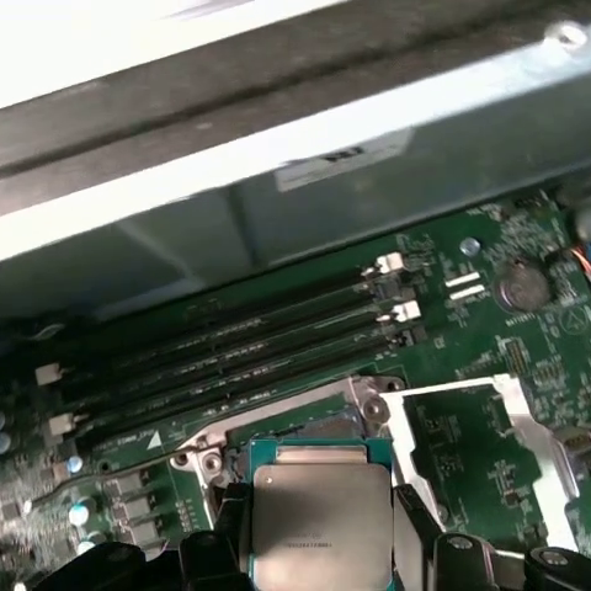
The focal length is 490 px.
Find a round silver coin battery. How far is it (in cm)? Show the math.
Pixel: (525, 287)
Edges: (494, 284), (550, 284)
Span in pixels = 550 - 494 = 56 px
Actual span ≈ 2.4 cm
Depth = focal length · actual span / span in pixels = 490 · 2.4 / 56 = 21.0 cm
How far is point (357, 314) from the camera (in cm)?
20.7
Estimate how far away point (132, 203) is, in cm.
6.1
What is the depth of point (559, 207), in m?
0.218
